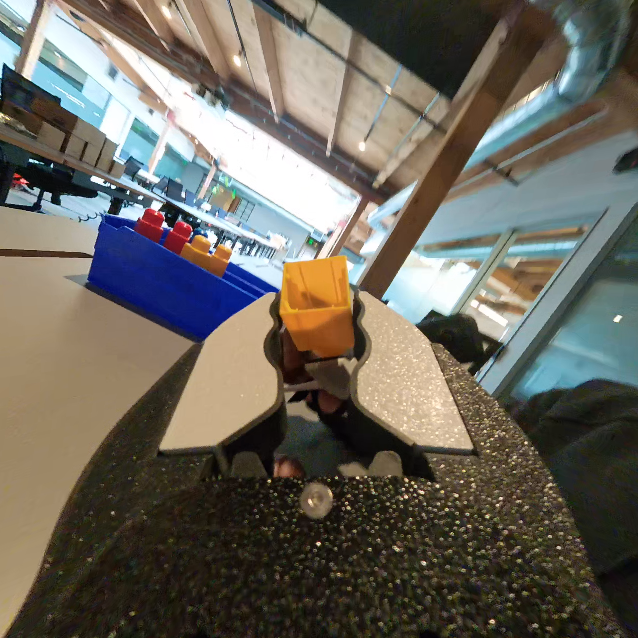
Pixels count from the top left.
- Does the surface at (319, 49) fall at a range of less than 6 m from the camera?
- yes
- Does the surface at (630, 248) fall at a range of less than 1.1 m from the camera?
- no
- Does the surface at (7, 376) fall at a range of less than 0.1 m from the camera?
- no
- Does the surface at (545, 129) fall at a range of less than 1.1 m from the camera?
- no
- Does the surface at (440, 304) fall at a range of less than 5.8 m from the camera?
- yes
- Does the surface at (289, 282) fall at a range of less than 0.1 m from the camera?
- no
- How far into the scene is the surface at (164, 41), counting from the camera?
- 4.8 m
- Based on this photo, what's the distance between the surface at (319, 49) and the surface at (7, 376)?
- 4.8 m
